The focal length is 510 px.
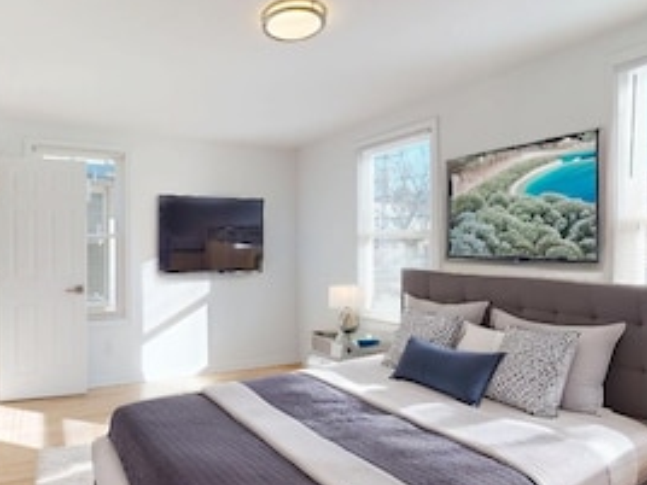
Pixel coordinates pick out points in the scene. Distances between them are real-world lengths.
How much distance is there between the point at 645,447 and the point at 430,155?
2.25 meters

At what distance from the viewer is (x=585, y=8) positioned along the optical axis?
8.83ft

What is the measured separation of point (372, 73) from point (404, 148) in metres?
1.10

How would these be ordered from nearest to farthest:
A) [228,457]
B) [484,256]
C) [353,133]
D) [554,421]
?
[228,457], [554,421], [484,256], [353,133]

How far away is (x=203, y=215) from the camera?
15.7ft

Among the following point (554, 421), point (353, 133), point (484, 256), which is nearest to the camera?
point (554, 421)

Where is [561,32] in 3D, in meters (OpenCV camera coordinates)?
(1.15, -1.08, 2.96)

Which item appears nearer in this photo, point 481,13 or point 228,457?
point 228,457

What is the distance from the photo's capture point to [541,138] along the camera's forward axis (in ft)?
10.8

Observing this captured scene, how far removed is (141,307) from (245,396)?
95.8 inches

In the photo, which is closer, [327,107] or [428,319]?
[428,319]

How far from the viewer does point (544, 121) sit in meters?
3.30

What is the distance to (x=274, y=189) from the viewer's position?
17.5ft

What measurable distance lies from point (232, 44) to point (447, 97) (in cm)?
176

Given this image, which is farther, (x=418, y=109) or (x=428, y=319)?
(x=418, y=109)

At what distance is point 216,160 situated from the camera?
4924 millimetres

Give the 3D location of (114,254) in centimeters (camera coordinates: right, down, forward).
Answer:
(-201, 12, 443)

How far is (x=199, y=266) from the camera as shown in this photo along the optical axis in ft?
15.6

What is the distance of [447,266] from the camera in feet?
12.6

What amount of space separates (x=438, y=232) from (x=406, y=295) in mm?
505

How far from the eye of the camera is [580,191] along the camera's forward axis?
3108mm

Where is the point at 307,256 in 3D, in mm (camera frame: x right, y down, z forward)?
(-255, 155, 5334)

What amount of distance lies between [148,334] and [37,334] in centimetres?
104
